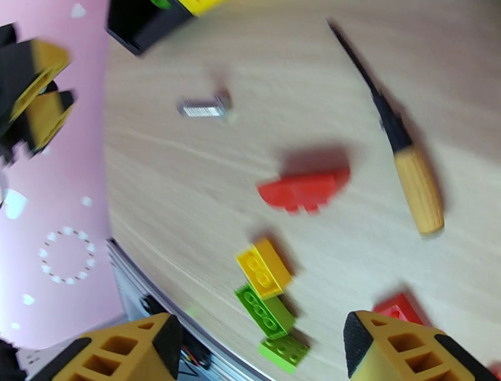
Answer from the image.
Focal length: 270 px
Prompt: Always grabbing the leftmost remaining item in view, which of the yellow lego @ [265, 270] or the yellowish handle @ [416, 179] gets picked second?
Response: the yellowish handle

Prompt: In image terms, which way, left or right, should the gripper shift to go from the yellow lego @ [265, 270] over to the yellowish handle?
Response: right

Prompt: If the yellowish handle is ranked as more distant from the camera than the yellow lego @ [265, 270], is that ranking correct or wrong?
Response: wrong

